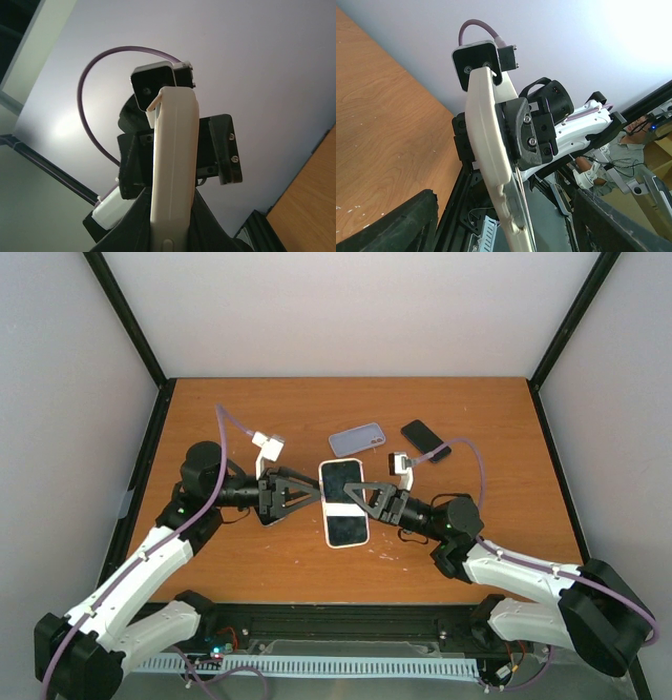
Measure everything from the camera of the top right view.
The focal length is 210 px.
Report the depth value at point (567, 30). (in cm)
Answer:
Approximately 64 centimeters.
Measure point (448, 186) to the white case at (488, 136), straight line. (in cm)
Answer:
Best guess: 48 centimeters.
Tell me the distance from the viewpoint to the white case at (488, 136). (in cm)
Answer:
8 centimeters or so.
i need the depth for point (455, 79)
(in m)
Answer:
0.74 meters.
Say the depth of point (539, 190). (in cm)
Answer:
Its depth is about 92 centimeters.
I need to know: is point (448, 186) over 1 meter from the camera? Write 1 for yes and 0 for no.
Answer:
0
